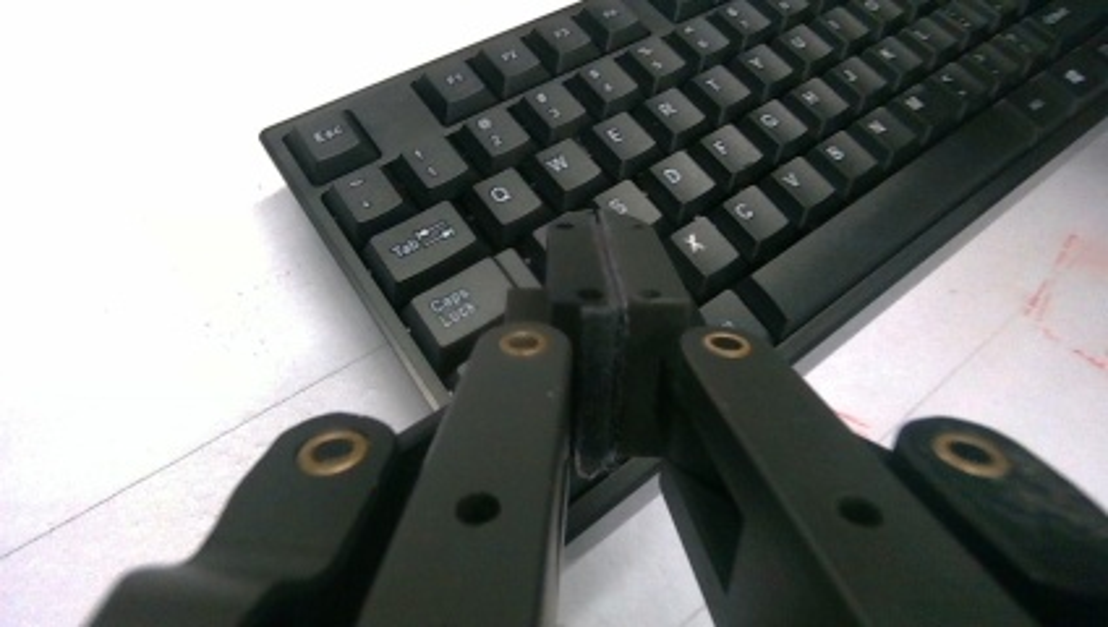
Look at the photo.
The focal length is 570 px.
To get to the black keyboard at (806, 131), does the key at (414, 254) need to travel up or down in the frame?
Up
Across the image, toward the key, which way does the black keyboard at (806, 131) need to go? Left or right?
Left
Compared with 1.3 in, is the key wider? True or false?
False
